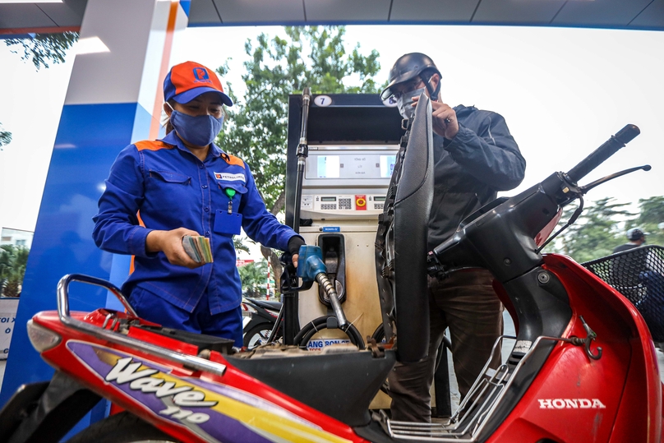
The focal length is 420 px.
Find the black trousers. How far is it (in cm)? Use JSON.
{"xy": [467, 340], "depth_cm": 152.2}
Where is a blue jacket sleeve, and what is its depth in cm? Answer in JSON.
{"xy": [122, 208], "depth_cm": 125.4}
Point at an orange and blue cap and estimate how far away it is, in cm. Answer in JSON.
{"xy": [192, 83], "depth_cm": 139.1}
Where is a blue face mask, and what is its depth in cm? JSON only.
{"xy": [196, 127], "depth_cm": 144.4}
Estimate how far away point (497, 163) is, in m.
1.42
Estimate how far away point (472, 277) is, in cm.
152.5
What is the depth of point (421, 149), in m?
1.07
